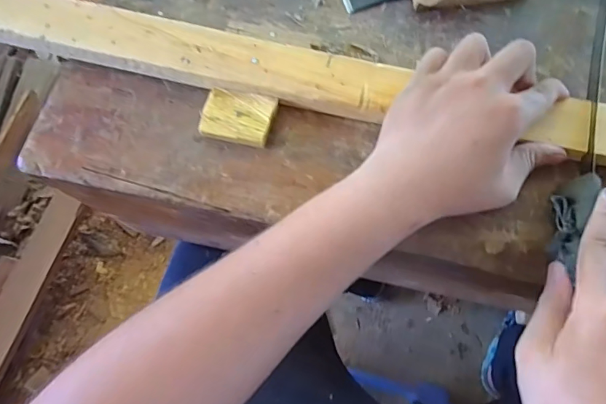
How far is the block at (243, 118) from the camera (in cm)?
33.3
